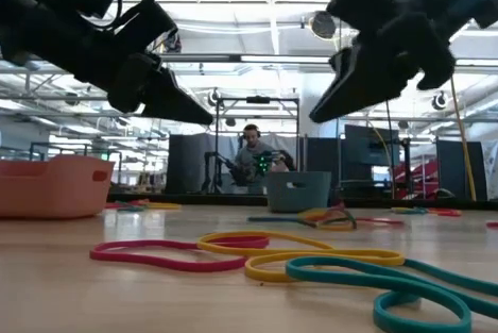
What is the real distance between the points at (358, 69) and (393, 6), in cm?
6.7
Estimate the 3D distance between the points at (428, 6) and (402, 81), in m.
0.079
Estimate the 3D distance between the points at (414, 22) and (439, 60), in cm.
3.3
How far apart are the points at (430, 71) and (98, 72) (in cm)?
31.9
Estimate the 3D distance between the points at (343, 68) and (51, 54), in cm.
29.8
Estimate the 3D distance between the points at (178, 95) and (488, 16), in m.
0.331
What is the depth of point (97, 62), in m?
0.357
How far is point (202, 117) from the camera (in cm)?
40.0
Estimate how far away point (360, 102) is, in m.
0.322
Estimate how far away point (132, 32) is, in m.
0.363
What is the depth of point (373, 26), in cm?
33.1
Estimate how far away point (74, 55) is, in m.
0.352
